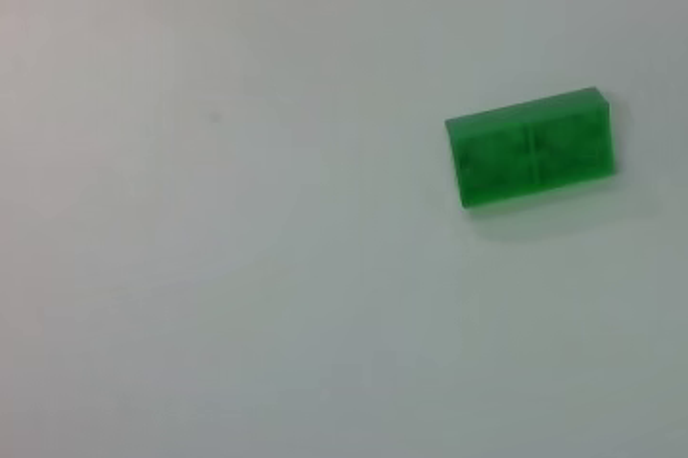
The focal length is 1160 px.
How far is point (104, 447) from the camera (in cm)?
21.9
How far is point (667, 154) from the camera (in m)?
0.234
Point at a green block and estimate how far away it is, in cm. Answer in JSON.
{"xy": [547, 144], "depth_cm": 22.7}
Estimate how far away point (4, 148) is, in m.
0.245
